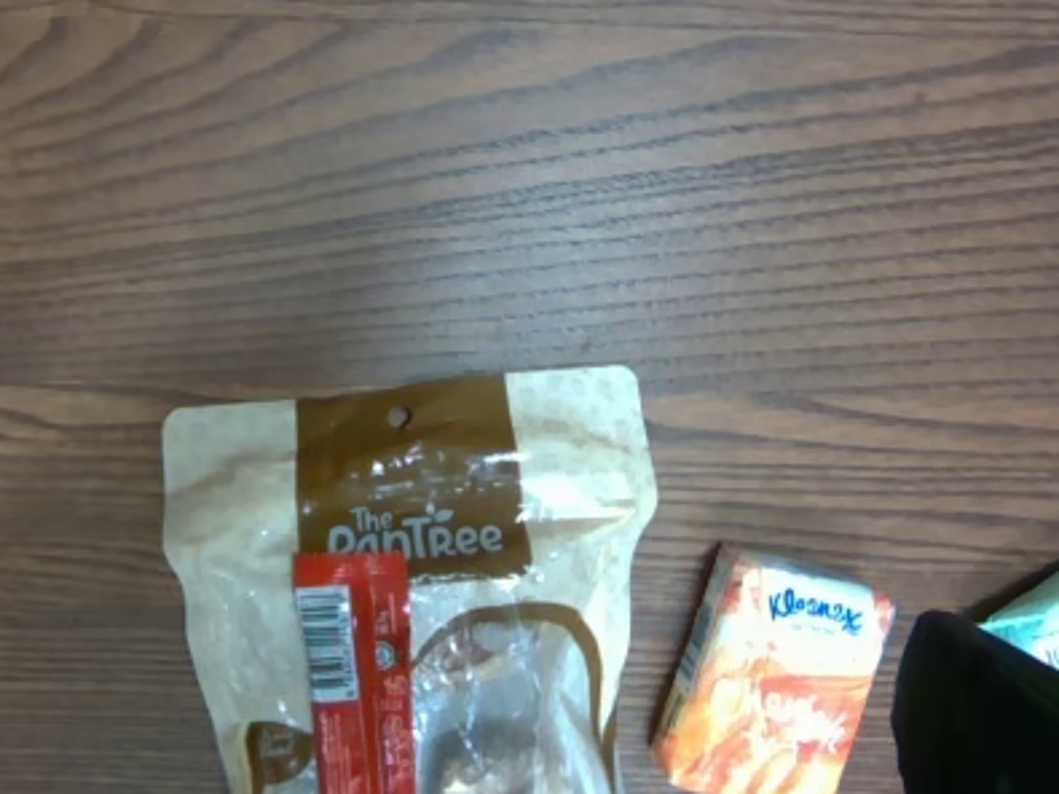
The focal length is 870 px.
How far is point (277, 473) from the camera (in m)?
0.274
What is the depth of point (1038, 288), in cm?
29.2
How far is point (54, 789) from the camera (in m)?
0.286
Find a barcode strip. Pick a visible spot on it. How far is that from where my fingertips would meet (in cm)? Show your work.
Where the fingertips would meet: at (409, 662), depth ≈ 9.5 cm
Barcode strip: at (323, 602), depth ≈ 25.3 cm
Ahead = object depth - fingertip depth = 25.3 - 9.5 = 15.8 cm
Right of the fingertips ≈ -2.7 cm
Down from the fingertips ≈ 3.8 cm
Distance = √(ahead² + right² + down²) = √(15.8² + (-2.7)² + 3.8²) = 16.5 cm
